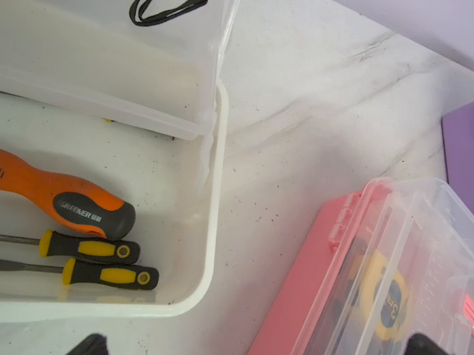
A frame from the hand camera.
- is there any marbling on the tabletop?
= yes, faint grey veins
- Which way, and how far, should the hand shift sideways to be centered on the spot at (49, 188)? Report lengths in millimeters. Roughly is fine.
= left: 135
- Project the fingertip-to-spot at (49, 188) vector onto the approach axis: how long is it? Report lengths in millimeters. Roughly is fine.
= 106
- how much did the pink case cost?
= can't tell from the photo
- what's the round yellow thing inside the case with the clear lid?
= it looks like a tape measure.
